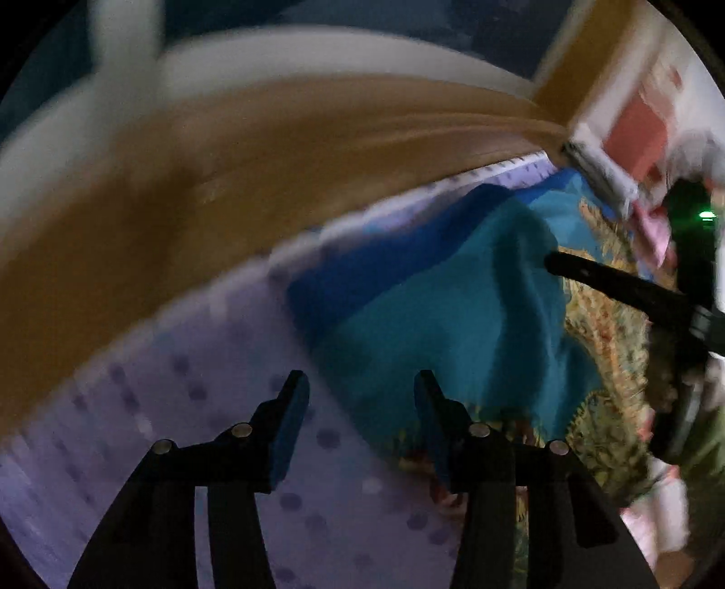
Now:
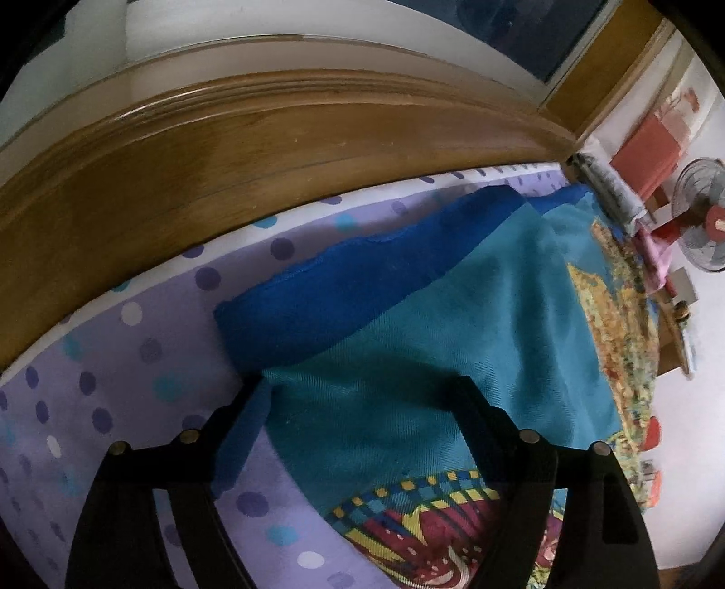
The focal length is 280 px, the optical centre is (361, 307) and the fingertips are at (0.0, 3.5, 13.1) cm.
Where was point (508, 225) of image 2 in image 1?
[492, 218]
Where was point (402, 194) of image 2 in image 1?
[411, 200]
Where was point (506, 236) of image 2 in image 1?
[495, 228]
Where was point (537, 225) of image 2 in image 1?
[522, 214]
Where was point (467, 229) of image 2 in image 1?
[459, 225]
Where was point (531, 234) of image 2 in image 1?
[515, 223]
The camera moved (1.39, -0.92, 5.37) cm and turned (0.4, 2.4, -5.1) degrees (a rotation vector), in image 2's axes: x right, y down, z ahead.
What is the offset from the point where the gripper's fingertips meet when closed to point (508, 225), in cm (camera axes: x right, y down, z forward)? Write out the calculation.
In image 1: (492, 218)
Lens distortion: too large to triangulate
Depth ≈ 18.1 cm
Right of the camera ≈ 10.9 cm
Down from the camera ≈ -6.0 cm
Offset = (right, down, depth) - fingertips = (10.9, -6.0, 18.1) - (0.0, 3.5, 13.1) = (10.9, -9.5, 5.0) cm
Would the fingertips close on that exact spot? no
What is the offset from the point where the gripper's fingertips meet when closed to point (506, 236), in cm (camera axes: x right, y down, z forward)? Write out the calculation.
In image 1: (495, 228)
Lens distortion: too large to triangulate
Depth ≈ 17.8 cm
Right of the camera ≈ 10.5 cm
Down from the camera ≈ -5.1 cm
Offset = (right, down, depth) - fingertips = (10.5, -5.1, 17.8) - (0.0, 3.5, 13.1) = (10.5, -8.6, 4.7) cm
Would the fingertips close on that exact spot? no
